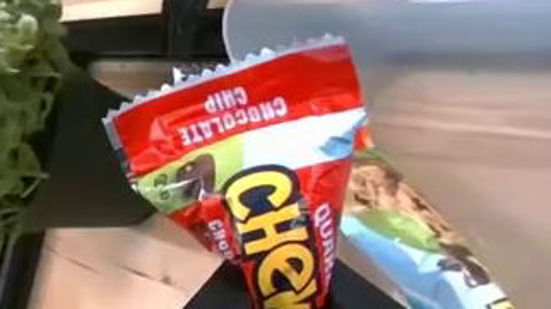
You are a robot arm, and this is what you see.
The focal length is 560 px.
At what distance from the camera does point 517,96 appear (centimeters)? approx. 19.4 centimeters
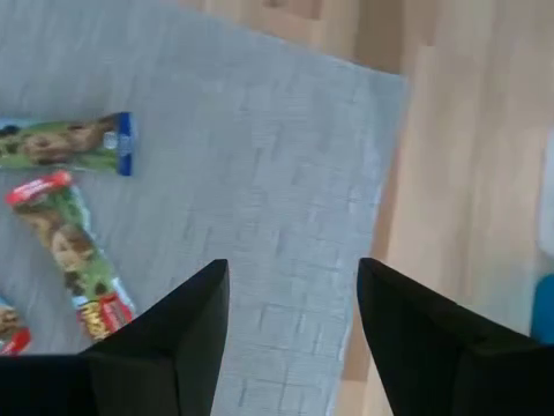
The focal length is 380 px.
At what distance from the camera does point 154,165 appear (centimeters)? approx. 25.6 centimeters
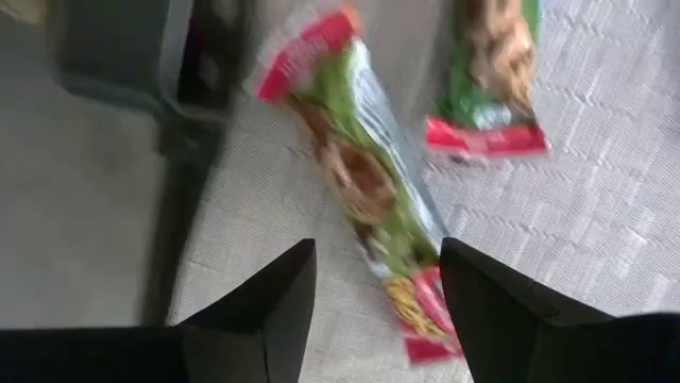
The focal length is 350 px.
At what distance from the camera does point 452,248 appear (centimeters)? approx. 9.3 centimeters
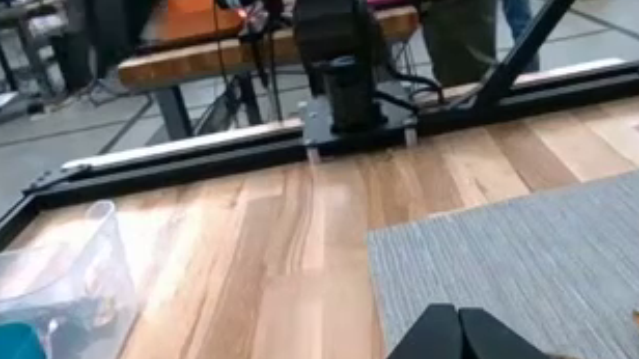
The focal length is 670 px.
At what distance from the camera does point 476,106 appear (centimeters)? approx. 73.8 centimeters
